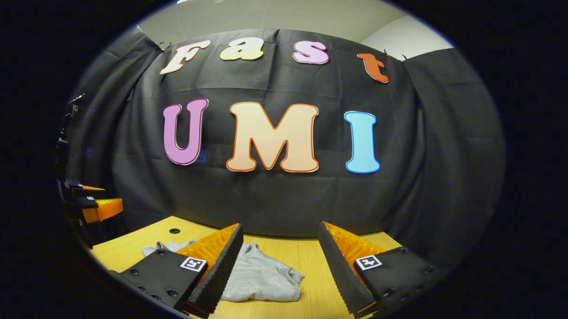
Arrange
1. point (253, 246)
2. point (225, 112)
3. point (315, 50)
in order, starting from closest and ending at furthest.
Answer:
point (253, 246), point (225, 112), point (315, 50)

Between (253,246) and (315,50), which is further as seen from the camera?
(315,50)

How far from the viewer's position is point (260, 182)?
1.880 feet

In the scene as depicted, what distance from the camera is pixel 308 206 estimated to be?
0.568 metres

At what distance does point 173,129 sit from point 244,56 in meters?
0.516

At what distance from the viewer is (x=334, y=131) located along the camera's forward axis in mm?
598

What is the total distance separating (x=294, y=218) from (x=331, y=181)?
0.227 meters

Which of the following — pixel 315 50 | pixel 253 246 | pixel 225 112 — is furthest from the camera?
pixel 315 50

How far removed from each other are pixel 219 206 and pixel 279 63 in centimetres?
80.6

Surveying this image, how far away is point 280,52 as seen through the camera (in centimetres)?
61.5

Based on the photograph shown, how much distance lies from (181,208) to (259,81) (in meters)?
0.747

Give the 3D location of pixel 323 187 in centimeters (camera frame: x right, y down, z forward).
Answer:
(15.8, 12.4, 57.3)

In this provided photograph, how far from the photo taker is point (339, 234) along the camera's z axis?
0.338 feet

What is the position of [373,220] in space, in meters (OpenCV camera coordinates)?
(0.413, 0.315, 0.556)

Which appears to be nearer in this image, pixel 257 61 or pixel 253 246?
pixel 253 246

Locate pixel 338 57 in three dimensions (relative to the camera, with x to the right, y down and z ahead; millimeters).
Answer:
(325, -689, 650)

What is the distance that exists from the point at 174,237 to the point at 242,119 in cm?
62.8

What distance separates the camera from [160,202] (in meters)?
0.539

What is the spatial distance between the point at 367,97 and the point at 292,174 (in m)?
0.589

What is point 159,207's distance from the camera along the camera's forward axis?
54.2 cm

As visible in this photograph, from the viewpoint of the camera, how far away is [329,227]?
0.119 metres

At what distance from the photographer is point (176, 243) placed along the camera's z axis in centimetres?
34.6

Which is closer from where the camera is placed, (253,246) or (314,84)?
(253,246)
